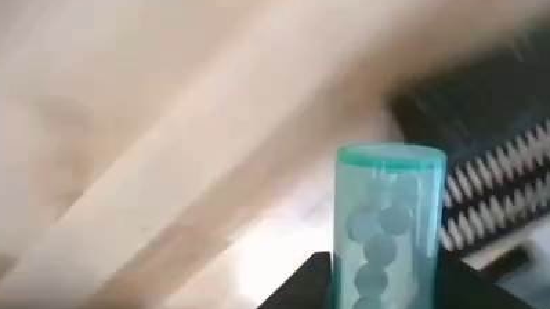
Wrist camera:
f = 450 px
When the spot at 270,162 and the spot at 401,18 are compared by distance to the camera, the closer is the spot at 401,18.
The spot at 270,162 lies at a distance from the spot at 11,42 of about 11.6 cm.
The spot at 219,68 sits 16.9 cm from the camera.
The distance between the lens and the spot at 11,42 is 14.0 cm.
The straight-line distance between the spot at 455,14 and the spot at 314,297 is 15.2 cm.
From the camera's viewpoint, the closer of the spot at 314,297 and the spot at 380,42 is the spot at 314,297.
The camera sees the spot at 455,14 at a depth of 18.4 cm.
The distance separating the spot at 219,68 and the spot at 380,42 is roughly 6.7 cm.
